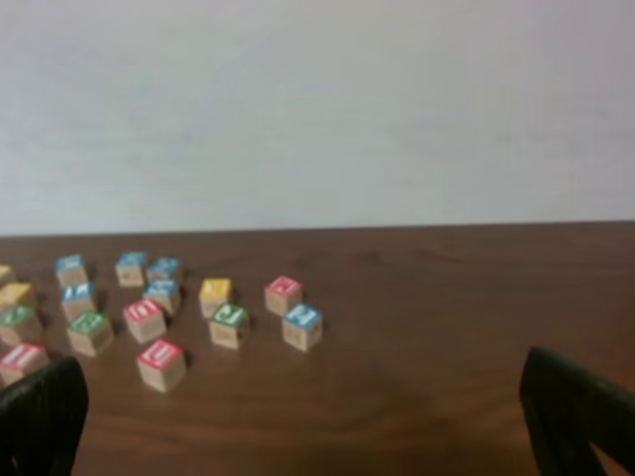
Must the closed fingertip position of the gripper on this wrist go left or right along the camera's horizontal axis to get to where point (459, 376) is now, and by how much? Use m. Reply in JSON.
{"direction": "right", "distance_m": 0.135}

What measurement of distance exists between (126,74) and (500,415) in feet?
1.796

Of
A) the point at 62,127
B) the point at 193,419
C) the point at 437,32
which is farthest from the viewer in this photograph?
the point at 62,127

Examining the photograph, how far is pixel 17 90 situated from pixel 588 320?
72.2cm

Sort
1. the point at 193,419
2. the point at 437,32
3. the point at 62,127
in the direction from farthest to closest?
the point at 62,127, the point at 437,32, the point at 193,419

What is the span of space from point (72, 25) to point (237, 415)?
47.9 cm

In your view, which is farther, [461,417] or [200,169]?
[200,169]

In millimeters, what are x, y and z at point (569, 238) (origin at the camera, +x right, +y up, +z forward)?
(346, -1, 607)

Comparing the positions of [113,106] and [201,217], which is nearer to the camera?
[113,106]

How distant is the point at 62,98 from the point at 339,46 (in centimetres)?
35.6

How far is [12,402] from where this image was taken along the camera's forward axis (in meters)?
0.070

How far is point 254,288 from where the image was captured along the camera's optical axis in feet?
1.682

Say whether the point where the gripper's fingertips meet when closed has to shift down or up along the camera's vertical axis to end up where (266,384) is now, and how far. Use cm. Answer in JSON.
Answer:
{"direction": "down", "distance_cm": 9.9}

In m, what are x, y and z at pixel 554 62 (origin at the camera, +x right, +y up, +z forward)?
(0.290, 0.214, 0.536)

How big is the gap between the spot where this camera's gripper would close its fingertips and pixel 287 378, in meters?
0.316

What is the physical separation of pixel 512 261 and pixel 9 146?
0.683 meters

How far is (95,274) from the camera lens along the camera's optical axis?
53.8 centimetres

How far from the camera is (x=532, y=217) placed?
0.641 m

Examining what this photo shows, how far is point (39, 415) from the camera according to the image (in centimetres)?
7.3

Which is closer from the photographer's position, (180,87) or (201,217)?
(180,87)

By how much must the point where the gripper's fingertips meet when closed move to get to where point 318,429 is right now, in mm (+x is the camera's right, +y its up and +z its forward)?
(5, -122, 256)

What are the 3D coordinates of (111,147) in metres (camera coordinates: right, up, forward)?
(-0.278, 0.122, 0.564)

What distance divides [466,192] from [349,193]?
165mm

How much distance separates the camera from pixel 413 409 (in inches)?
14.49

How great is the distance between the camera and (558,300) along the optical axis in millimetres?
491

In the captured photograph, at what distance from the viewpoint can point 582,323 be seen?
459 mm

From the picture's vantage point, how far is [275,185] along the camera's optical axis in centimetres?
60.2
